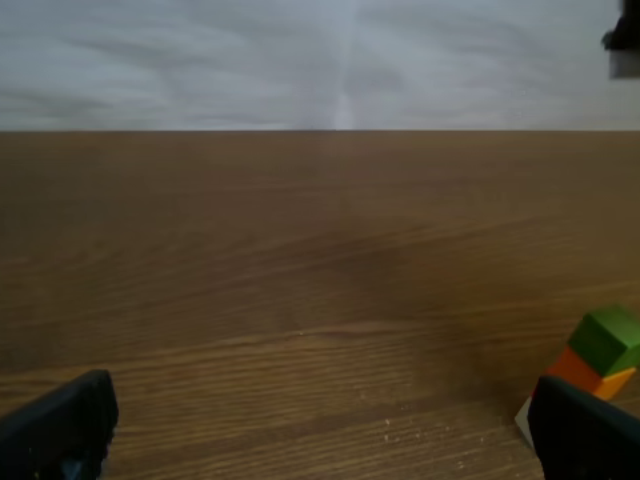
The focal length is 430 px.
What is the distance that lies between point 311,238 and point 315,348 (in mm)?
138

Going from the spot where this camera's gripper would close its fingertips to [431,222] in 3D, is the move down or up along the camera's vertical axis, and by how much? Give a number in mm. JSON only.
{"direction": "up", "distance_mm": 56}

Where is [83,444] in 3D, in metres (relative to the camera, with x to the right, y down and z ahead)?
(-0.048, 0.042, 0.087)

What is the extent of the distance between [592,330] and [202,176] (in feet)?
1.353

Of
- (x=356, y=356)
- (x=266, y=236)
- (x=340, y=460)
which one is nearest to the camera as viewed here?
(x=340, y=460)

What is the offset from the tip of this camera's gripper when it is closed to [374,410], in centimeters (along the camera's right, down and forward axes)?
(3.6, 7.6, 18.7)

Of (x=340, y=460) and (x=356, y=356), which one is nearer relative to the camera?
(x=340, y=460)

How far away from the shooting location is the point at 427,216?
1.618ft

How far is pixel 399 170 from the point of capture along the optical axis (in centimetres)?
58.3

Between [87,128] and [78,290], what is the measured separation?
1.027 feet

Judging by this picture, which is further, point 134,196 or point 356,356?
point 134,196

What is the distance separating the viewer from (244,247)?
406 millimetres

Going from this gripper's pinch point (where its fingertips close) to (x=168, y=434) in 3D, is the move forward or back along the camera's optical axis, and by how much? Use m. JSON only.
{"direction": "forward", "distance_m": 0.158}

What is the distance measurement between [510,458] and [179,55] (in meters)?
0.546

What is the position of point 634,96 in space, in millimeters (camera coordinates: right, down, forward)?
(589, -269, 807)

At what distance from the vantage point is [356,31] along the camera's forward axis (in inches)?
23.11

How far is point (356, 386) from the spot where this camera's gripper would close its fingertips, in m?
0.213

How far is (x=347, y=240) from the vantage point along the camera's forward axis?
0.437 meters

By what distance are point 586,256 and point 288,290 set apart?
0.329 m

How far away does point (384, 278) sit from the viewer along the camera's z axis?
39.6cm

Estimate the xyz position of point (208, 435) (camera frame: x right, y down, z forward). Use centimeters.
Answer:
(-6.7, 11.7, 25.7)

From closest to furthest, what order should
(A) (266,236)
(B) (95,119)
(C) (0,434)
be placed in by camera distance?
1. (C) (0,434)
2. (A) (266,236)
3. (B) (95,119)

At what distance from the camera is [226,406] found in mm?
274

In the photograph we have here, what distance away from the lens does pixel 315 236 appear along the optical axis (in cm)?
43.4

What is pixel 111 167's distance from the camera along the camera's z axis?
1.631 feet

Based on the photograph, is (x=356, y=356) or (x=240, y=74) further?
(x=240, y=74)

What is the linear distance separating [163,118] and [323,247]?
1.051ft
